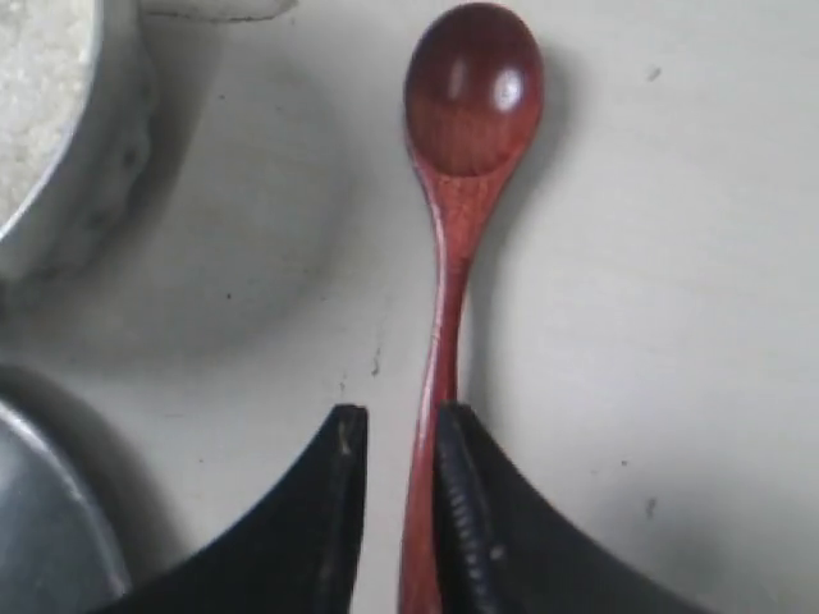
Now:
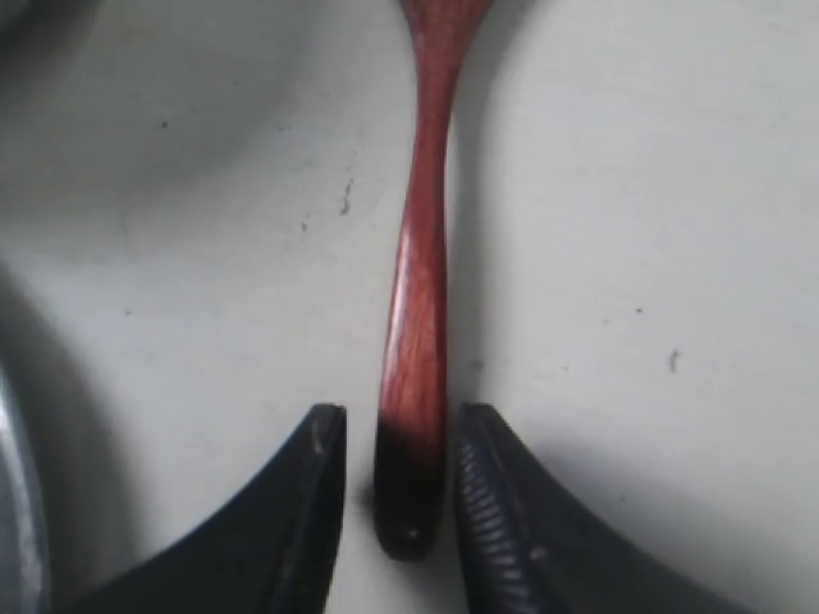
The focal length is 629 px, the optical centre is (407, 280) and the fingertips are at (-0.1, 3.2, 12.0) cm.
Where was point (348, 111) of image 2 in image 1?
[377, 284]
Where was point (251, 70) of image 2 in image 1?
[296, 248]
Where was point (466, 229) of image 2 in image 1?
[478, 388]
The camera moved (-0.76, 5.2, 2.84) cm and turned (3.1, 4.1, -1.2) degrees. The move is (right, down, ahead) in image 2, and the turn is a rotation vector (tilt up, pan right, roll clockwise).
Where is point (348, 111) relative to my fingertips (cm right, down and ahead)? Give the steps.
Match in image 1: (377, 284)
Lens distortion: small
Corrected for the turn = (377, 284) rotated by (-3.1, -4.1, 1.2) degrees = (331, 317)
Parallax in y = 317 - 111 = 206 px
Pixels from centre = 317 - 280 = 37 px
Depth = (focal length × move down - pixels from centre × move ahead) / parallax = (629 × 5.2 - 37 × 2.84) / 206 = (3270.8 - 105.08) / 206 = 3165.72 / 206 = 15.4 cm
Right of the camera = (x - centre x) × depth / focal length = (348 - 407) × 15.4 / 629 = -1.4 cm
Down from the camera = (y - centre y) × depth / focal length = (111 - 280) × 15.4 / 629 = -4.1 cm
From the fingertips = (right, down, depth) - fingertips = (-1.4, -4.1, 15.4) - (-0.1, 3.2, 12.0) = (-1.3, -7.3, 3.4) cm
Would the fingertips close on that exact spot? no
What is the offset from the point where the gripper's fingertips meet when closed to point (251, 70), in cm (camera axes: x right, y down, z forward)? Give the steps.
Match in image 1: (296, 248)
Lens distortion: small
Corrected for the turn = (296, 248) rotated by (-3.1, -4.1, 1.2) degrees = (249, 279)
Parallax in y = 279 - 70 = 209 px
Pixels from centre = 279 - 280 = -1 px
Depth = (focal length × move down - pixels from centre × move ahead) / parallax = (629 × 5.2 - (-1) × 2.84) / 209 = (3270.8 - (-2.84)) / 209 = 3273.64 / 209 = 15.7 cm
Right of the camera = (x - centre x) × depth / focal length = (251 - 407) × 15.7 / 629 = -3.9 cm
Down from the camera = (y - centre y) × depth / focal length = (70 - 280) × 15.7 / 629 = -5.2 cm
From the fingertips = (right, down, depth) - fingertips = (-3.9, -5.2, 15.7) - (-0.1, 3.2, 12.0) = (-3.8, -8.4, 3.7) cm
Would the fingertips close on that exact spot? no
